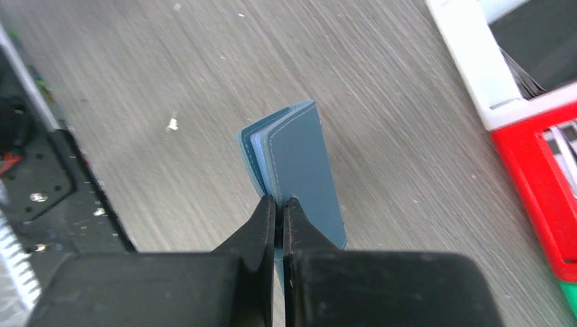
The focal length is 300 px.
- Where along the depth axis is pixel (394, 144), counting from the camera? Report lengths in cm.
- It's about 26.2 cm away.
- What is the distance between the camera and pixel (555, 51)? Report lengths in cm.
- 22.2 cm.
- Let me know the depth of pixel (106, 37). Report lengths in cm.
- 30.8 cm from the camera.
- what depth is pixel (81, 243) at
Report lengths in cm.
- Roughly 30.0 cm from the viewpoint.
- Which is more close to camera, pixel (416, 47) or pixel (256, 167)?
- Pixel (256, 167), I think.
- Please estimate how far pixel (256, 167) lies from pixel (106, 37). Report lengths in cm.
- That's roughly 28.1 cm.
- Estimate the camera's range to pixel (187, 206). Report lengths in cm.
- It's about 28.7 cm away.
